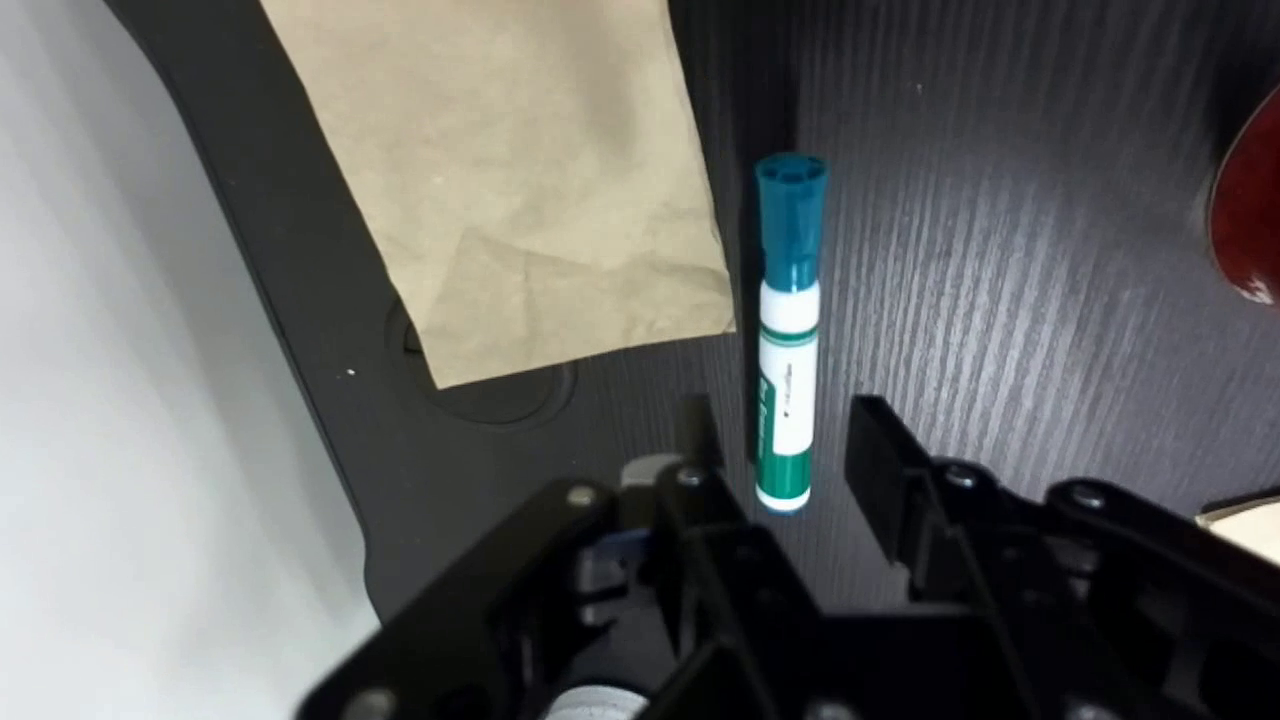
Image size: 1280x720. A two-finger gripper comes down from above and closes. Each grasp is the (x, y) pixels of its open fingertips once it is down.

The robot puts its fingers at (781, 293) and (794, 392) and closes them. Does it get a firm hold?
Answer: No

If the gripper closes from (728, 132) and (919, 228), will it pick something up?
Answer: No

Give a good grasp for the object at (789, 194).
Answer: [[727, 344], [850, 345]]

